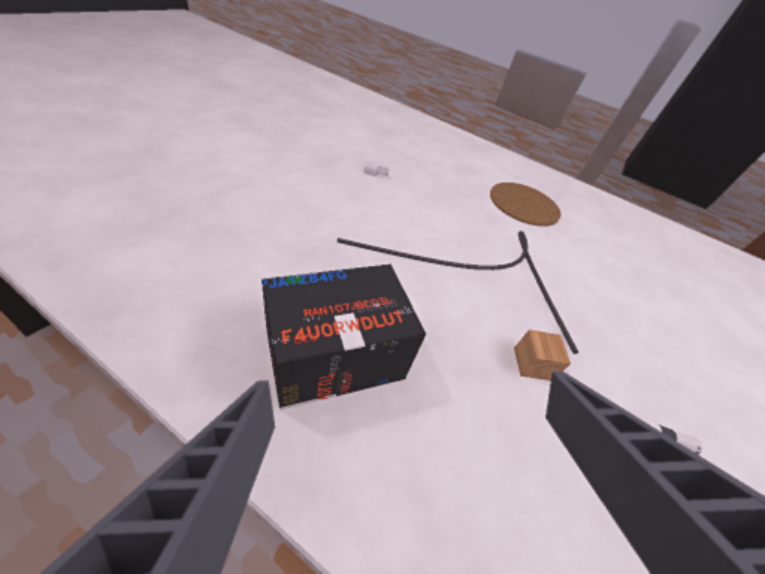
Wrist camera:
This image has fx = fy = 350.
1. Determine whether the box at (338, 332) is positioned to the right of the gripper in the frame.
no
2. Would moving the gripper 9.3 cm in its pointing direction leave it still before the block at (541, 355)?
yes
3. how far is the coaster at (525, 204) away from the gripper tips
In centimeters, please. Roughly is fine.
44
